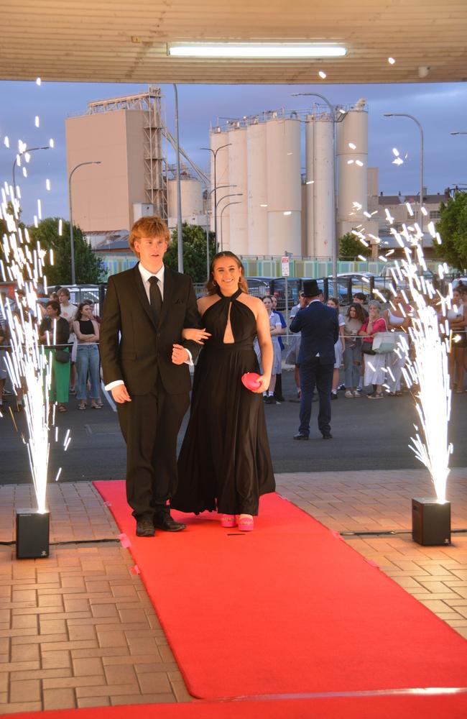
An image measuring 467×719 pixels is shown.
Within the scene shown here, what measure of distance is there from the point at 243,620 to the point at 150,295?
276 cm

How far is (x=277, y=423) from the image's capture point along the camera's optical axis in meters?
15.3

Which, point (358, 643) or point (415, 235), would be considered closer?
point (358, 643)

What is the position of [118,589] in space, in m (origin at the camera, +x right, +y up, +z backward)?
(-0.68, -1.37, -5.88)

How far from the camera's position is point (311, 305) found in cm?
1402

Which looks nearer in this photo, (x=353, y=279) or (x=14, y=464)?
(x=14, y=464)

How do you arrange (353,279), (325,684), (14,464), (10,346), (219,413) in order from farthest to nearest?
(353,279), (10,346), (14,464), (219,413), (325,684)

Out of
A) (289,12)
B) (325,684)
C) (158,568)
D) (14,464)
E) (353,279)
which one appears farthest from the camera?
(353,279)

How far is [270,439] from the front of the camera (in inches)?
529

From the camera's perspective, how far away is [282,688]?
4.17 metres

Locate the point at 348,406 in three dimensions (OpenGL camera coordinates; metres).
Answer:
(2.01, -0.83, -17.36)

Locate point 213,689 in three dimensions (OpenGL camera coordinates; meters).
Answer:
(-0.08, -1.39, -4.17)

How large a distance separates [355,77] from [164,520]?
19.8ft

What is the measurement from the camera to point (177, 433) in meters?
7.12

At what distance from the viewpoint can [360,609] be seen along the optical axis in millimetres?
5355

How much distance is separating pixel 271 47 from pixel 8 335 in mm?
9532

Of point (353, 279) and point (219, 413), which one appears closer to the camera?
point (219, 413)

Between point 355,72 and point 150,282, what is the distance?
4.96 meters

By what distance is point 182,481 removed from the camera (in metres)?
7.54

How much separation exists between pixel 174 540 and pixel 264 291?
95.4ft

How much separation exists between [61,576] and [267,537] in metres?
1.60

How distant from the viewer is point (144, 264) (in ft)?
23.4

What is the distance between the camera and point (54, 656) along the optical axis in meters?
4.69
